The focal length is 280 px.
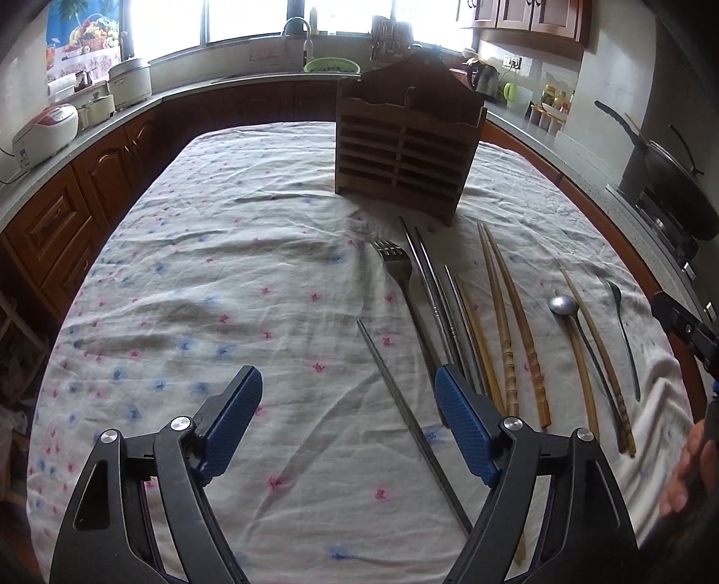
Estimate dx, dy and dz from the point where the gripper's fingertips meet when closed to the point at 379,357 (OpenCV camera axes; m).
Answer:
(0.022, 0.006, 0.046)

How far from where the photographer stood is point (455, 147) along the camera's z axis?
22.3 cm

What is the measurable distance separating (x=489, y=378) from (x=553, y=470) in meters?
0.121

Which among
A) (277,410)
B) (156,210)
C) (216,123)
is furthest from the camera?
(216,123)

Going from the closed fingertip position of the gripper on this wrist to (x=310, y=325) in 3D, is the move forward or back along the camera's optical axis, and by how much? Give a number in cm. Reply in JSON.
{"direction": "forward", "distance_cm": 6.1}

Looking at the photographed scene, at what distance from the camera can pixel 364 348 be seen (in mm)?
182

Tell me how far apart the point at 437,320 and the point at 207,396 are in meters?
0.169

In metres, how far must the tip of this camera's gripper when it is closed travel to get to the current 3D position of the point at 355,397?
0.040

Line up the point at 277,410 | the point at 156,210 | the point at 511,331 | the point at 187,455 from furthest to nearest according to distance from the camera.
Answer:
1. the point at 156,210
2. the point at 511,331
3. the point at 277,410
4. the point at 187,455

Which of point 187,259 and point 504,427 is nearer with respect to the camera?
point 504,427

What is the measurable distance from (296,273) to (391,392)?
11.9 cm

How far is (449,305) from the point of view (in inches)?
8.31

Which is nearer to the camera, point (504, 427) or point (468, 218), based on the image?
point (504, 427)

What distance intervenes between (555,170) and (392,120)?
1.910ft

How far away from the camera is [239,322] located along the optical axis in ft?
0.614

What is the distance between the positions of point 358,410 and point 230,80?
1472 millimetres

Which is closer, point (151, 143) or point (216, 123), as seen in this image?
point (151, 143)

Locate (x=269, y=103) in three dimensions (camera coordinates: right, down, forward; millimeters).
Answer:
(-370, -926, 1070)

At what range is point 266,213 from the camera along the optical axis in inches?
10.83

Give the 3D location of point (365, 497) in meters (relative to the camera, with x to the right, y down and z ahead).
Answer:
(0.011, 0.109, 0.121)

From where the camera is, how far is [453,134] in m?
0.215

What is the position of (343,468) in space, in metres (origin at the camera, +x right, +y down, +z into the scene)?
(-0.001, 0.095, 0.131)

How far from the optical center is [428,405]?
15.9 centimetres

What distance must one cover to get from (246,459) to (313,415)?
48 mm

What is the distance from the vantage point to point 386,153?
0.257m

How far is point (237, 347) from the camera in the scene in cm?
17.5

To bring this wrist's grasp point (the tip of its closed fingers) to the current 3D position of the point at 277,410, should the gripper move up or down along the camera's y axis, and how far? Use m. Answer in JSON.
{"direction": "down", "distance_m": 0.033}
